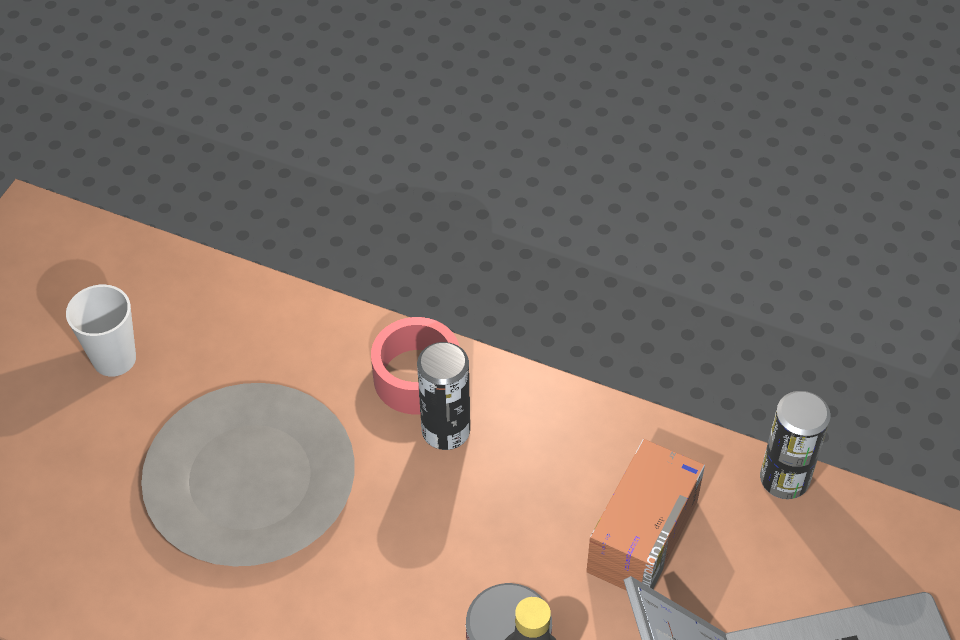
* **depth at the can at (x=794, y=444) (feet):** 5.2
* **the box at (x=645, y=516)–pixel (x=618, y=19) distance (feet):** 6.6
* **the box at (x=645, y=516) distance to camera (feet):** 5.2
